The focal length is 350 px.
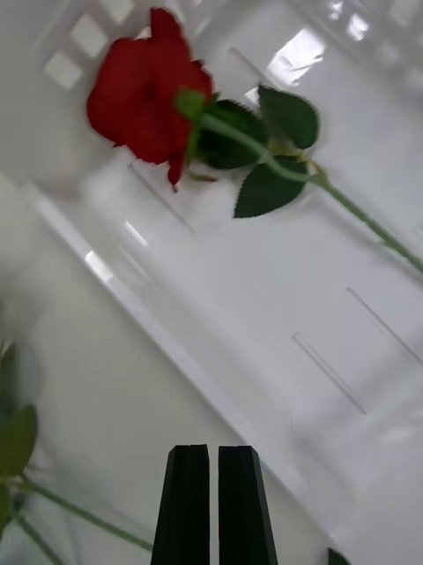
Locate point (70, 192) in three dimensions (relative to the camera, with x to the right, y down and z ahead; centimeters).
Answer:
(-10.8, -7.2, 27.3)

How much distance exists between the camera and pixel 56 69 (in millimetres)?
202

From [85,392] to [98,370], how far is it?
0.080 ft

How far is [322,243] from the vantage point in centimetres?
24.1

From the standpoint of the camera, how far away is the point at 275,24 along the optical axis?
24.0cm

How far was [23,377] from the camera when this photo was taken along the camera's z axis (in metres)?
0.31

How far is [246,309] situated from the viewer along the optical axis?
25.5 centimetres

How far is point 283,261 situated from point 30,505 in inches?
12.56

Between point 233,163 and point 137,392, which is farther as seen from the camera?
point 137,392

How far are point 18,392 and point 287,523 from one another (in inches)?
10.05

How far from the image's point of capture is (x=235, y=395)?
0.818ft

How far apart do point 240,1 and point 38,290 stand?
0.28m

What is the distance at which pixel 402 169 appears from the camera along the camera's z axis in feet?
0.74

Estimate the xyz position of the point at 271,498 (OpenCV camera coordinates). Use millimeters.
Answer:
(50, 167, 267)

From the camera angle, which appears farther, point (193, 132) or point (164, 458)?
point (164, 458)

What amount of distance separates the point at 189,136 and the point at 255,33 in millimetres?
104

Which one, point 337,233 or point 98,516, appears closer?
point 337,233

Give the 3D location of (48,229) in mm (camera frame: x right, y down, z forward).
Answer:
(-136, -47, 298)

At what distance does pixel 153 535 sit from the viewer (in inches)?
11.44

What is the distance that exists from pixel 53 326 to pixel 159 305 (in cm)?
10.9

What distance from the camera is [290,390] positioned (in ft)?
0.83
